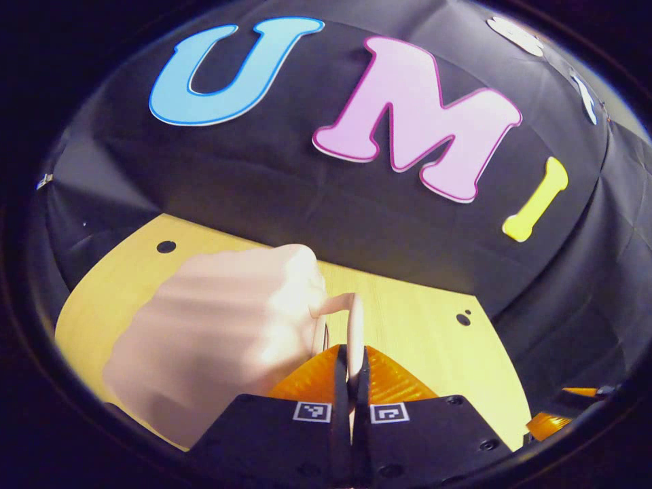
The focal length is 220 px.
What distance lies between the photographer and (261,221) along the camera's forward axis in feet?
1.540

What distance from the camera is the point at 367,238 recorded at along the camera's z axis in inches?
18.81

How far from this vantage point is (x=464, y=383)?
0.324 m

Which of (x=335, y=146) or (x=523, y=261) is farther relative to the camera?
(x=523, y=261)

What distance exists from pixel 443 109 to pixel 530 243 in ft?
1.680

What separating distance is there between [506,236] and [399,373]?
1.849 ft

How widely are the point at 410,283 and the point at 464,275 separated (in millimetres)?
166

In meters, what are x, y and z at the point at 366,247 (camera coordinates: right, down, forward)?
(0.093, 0.008, 0.497)

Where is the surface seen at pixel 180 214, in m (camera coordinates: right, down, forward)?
(-0.387, -0.091, 0.478)

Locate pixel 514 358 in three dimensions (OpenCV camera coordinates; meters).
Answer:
(0.733, 0.525, 0.500)

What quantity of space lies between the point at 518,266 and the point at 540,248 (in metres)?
0.108

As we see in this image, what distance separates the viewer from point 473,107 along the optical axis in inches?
10.12

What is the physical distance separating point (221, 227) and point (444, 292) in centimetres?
66.5

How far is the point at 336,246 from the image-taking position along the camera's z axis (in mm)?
502

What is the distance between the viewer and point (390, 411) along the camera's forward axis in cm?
5.3

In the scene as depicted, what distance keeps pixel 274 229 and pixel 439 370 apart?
518 millimetres

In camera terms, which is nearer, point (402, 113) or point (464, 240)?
point (402, 113)

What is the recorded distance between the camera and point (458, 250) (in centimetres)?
46.8

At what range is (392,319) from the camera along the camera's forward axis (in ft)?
1.503

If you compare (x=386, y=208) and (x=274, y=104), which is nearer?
(x=274, y=104)

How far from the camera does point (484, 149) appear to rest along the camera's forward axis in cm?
30.5
